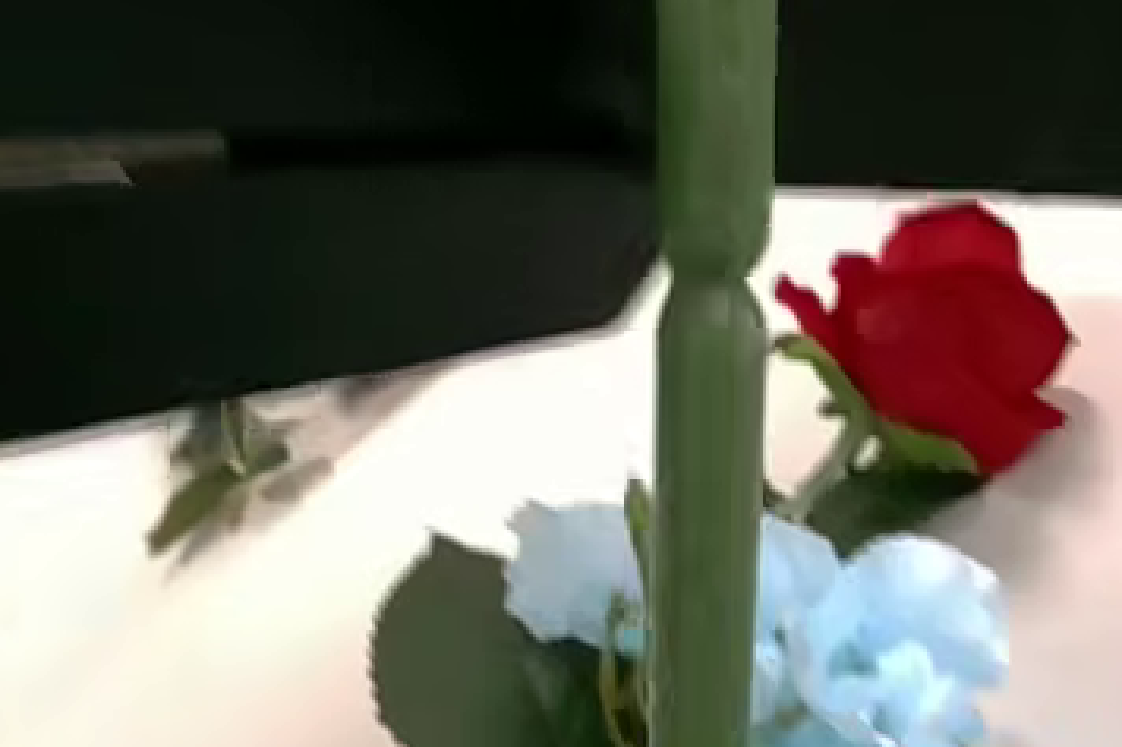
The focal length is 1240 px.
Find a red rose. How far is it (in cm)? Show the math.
Location: (950, 319)
Endpoints: (885, 245), (1007, 466)
Size in the image = √((1007 - 885)² + (466 - 245)²) = 252 px
True size ≈ 7.4 cm
Depth = focal length × true size / size in the image = 1240 × 7.4 / 252 = 36.4 cm
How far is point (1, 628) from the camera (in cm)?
65.1
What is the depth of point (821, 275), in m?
0.503
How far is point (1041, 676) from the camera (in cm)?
32.1
